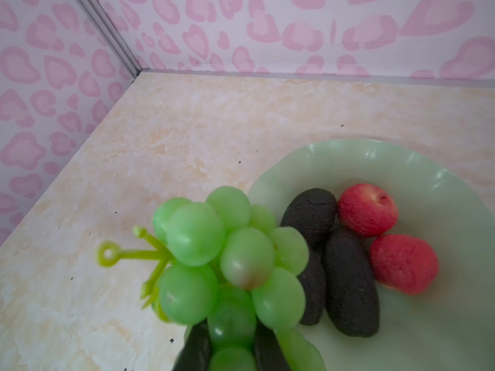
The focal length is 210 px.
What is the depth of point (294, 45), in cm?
39.9
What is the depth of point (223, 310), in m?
0.068
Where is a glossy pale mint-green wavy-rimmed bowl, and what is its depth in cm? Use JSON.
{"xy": [445, 329], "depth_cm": 17.0}
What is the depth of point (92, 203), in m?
0.433
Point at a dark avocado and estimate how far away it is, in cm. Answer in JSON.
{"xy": [352, 295], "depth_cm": 19.0}
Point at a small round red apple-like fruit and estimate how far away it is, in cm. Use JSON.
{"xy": [368, 213], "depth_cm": 21.6}
